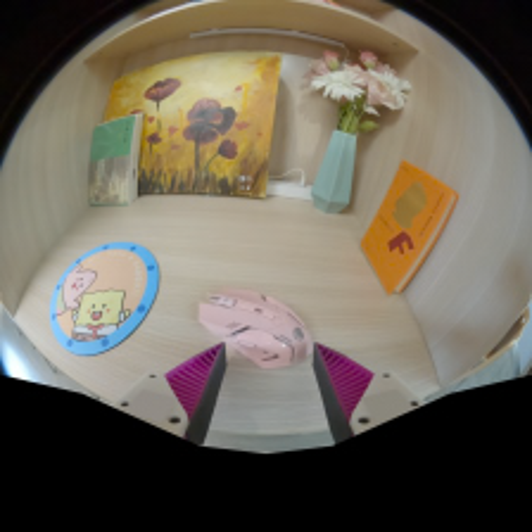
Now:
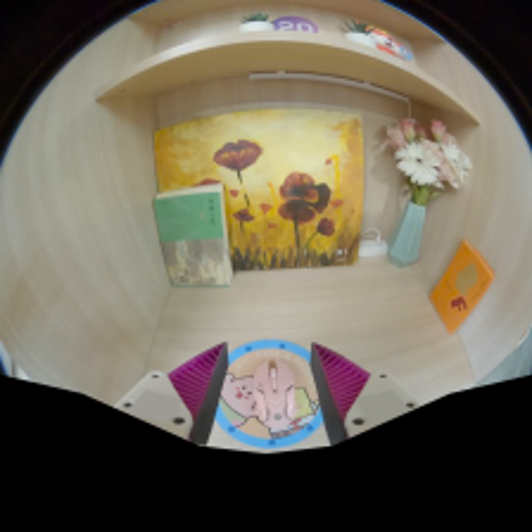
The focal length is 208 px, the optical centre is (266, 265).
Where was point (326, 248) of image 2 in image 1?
[227, 172]
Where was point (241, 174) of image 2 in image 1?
[159, 104]
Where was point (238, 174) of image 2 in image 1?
[157, 104]
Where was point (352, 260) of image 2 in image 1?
[259, 190]
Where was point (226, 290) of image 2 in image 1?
[125, 208]
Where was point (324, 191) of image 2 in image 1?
[229, 113]
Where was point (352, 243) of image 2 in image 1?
[259, 170]
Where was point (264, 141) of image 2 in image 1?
[185, 77]
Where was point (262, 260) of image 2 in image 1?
[162, 181]
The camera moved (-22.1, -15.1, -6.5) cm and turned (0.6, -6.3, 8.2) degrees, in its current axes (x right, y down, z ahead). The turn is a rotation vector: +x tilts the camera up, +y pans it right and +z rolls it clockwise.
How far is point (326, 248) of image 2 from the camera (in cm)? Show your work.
Match in image 1: (227, 172)
Lens distortion: too large to triangulate
Estimated depth ~ 51.2 cm
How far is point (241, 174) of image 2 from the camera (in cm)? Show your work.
Match in image 1: (159, 104)
Lens distortion: too large to triangulate
Estimated depth ~ 43.2 cm
